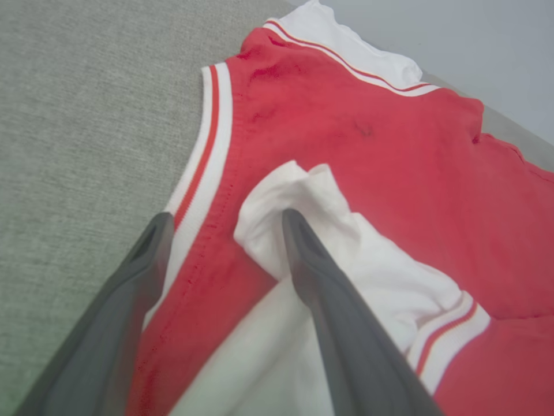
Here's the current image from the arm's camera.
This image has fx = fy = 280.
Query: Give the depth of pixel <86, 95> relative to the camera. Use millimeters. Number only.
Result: 118
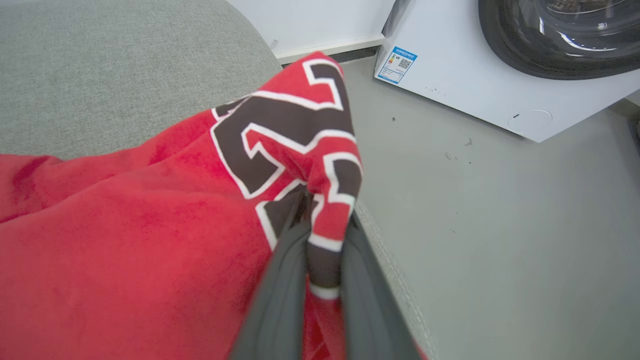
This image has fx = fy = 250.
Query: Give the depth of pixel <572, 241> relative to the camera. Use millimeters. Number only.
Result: 615
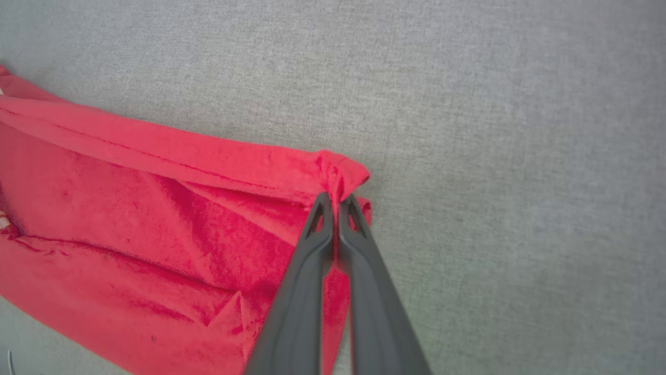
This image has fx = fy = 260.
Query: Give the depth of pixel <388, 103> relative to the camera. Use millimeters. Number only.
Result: 155
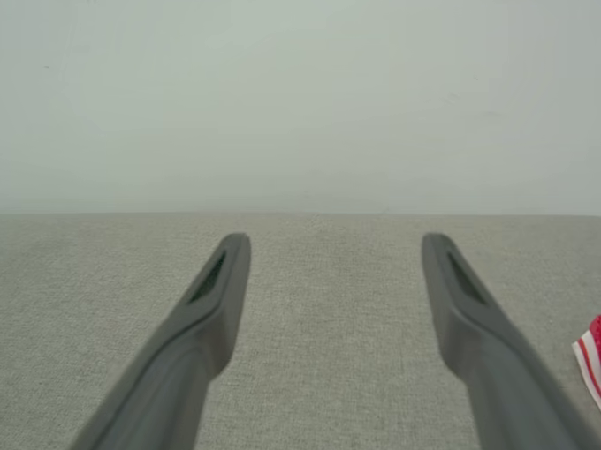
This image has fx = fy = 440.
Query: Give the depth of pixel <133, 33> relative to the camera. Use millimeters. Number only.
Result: 624
